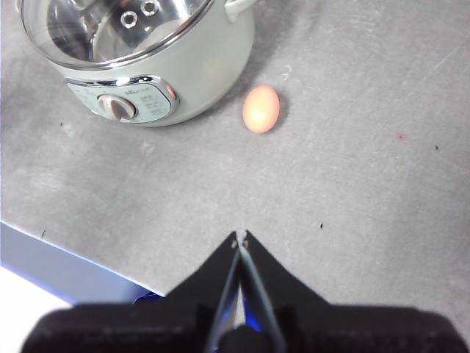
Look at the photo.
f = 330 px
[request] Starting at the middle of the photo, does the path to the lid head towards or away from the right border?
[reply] Away from.
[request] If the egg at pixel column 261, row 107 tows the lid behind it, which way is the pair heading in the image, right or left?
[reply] Right.
